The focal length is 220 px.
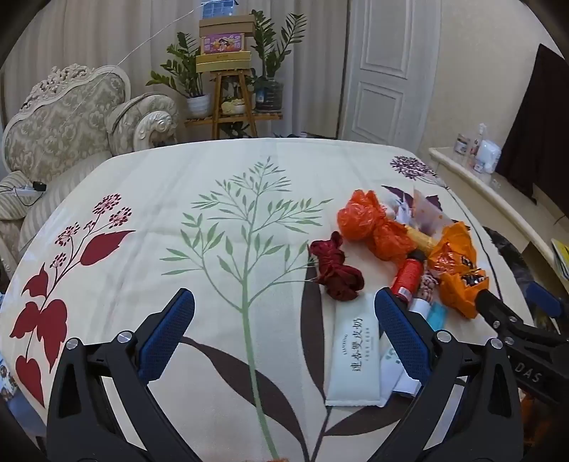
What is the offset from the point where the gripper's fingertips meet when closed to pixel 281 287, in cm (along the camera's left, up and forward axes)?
(0.3, -1.5, 5.2)

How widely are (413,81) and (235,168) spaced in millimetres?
1687

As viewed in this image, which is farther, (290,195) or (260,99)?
(260,99)

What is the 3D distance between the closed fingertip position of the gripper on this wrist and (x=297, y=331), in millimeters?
49

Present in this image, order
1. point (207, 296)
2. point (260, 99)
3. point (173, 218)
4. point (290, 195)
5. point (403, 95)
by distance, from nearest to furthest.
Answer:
point (207, 296)
point (173, 218)
point (290, 195)
point (260, 99)
point (403, 95)

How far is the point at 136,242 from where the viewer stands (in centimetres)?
21.0

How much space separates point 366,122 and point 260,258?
2.043 meters

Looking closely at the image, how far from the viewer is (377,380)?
0.115 metres

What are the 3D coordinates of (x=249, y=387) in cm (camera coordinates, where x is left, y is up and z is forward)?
(2.4, -10.7, 11.9)

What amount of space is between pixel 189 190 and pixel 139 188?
102 mm

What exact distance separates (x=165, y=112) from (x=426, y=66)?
5.597ft

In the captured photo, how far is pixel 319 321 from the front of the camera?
0.160 meters

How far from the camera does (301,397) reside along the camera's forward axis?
115mm

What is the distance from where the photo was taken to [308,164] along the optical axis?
35.2 cm

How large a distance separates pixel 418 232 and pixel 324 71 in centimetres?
210.9

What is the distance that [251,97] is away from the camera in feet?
3.774

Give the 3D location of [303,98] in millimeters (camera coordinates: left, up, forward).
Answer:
(-171, 1241, 1814)

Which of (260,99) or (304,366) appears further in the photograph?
(260,99)

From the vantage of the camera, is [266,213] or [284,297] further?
[266,213]

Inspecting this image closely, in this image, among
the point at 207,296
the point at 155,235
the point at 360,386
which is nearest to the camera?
the point at 360,386

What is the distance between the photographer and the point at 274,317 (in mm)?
161

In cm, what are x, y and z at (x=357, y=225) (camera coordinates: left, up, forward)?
(-6.7, 0.3, 19.5)

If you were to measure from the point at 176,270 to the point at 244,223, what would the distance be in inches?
3.57

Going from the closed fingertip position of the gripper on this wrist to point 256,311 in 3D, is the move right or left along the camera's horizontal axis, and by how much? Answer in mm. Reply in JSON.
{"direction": "left", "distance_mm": 22}

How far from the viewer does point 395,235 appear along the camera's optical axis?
0.634ft

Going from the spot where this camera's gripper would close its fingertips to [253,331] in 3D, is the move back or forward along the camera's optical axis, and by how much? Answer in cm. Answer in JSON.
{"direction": "forward", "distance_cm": 2.1}

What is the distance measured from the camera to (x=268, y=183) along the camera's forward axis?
0.993ft
